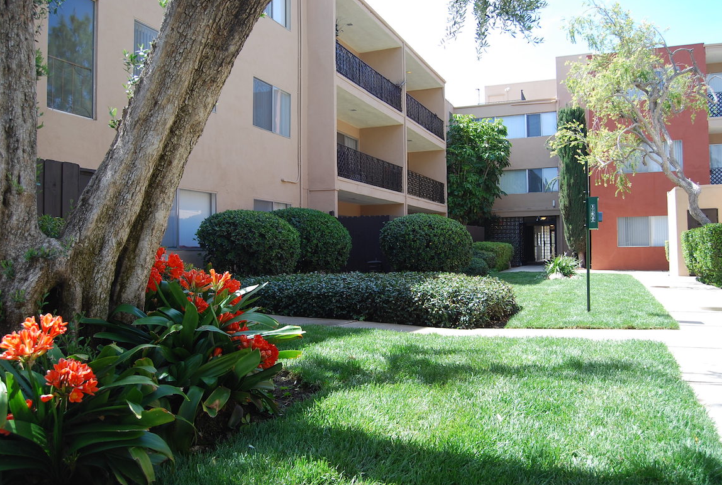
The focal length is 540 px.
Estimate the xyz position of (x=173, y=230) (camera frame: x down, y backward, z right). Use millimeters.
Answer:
(-230, -10296, -3604)

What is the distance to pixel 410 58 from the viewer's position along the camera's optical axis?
21.2m

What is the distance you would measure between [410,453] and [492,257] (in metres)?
18.3

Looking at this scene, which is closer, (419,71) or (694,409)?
(694,409)

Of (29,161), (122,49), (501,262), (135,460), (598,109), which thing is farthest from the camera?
(501,262)

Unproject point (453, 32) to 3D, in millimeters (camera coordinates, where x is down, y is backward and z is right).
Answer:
(-2615, -6668, 1155)

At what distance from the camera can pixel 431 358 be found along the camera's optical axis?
536 cm

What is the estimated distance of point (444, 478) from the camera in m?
2.73

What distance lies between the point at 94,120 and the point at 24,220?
5947 mm

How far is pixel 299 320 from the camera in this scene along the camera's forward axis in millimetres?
8410

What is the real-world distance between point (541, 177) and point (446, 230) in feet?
49.4

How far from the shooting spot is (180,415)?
299 cm

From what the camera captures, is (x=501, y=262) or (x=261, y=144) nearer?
(x=261, y=144)

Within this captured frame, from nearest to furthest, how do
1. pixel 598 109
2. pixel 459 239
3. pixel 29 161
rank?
pixel 29 161
pixel 459 239
pixel 598 109

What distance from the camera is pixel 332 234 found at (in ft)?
41.2

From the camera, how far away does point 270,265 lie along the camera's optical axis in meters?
10.5

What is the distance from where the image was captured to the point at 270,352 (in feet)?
12.1

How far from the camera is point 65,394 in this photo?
2.44m

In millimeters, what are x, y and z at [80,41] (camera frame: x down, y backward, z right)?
(-3124, -8314, -4373)

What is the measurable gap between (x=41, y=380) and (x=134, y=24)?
8.58 metres

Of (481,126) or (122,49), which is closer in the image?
(122,49)

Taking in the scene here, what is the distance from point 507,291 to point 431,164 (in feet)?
53.1

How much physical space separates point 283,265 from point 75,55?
5.06 metres
